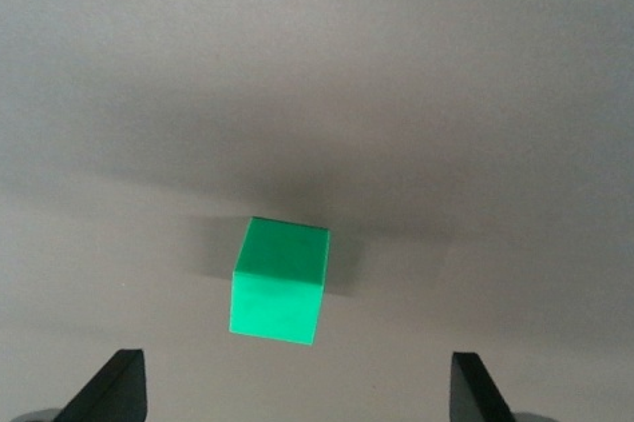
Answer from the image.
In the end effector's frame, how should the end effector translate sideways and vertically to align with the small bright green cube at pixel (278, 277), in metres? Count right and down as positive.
(-0.010, -0.025)

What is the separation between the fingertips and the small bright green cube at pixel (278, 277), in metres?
0.045

